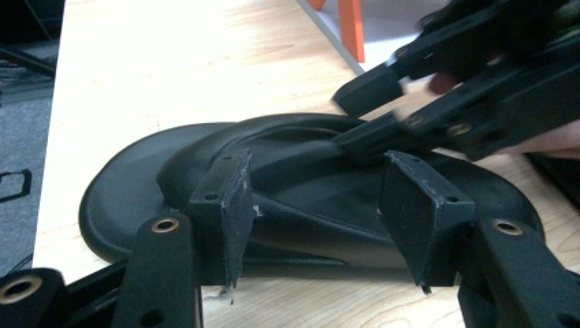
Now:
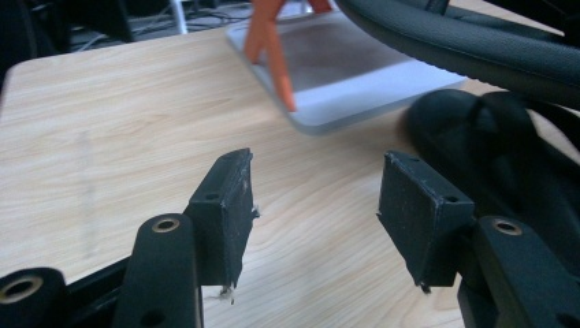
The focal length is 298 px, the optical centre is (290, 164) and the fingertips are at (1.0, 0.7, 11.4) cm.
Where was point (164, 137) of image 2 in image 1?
[227, 78]
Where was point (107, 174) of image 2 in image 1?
[172, 110]
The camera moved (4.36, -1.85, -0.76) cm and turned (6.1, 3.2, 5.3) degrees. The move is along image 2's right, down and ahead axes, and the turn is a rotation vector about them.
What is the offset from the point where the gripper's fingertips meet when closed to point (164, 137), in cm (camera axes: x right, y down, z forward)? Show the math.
In image 1: (227, 78)
Lens distortion: small
With the camera's turn undone = (227, 78) rotated by (-6.1, -3.2, -5.3) degrees = (205, 117)
Disparity in x = 205 - 164 = 41 px
Pixels from centre = 205 - 290 = -85 px
Depth = (focal length · move right - pixels from centre · move ahead) / disparity = (298 · 4.36 - (-85) · (-0.76)) / 41 = (1299.28 - 64.6) / 41 = 1234.68 / 41 = 30.1 cm
Right of the camera = (x - centre x) · depth / focal length = (164 - 290) · 30.1 / 298 = -12.7 cm
Down from the camera = (y - centre y) · depth / focal length = (137 - 164) · 30.1 / 298 = -2.7 cm
Offset = (right, down, depth) - fingertips = (-12.7, -2.7, 30.1) - (1.0, 0.7, 11.4) = (-13.7, -3.4, 18.7) cm
Would closing now pinch that exact spot? no
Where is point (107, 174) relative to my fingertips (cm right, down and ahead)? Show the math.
In image 1: (172, 110)
Lens distortion: small
With the camera's turn undone = (172, 110) rotated by (-6.1, -3.2, -5.3) degrees = (151, 153)
Disparity in x = 151 - 107 = 44 px
Pixels from centre = 151 - 290 = -139 px
Depth = (focal length · move right - pixels from centre · move ahead) / disparity = (298 · 4.36 - (-139) · (-0.76)) / 44 = (1299.28 - 105.64) / 44 = 1193.64 / 44 = 27.1 cm
Right of the camera = (x - centre x) · depth / focal length = (107 - 290) · 27.1 / 298 = -16.6 cm
Down from the camera = (y - centre y) · depth / focal length = (174 - 164) · 27.1 / 298 = 0.9 cm
Offset = (right, down, depth) - fingertips = (-16.6, 0.9, 27.1) - (1.0, 0.7, 11.4) = (-17.6, 0.2, 15.7) cm
Would closing now pinch that exact spot? no
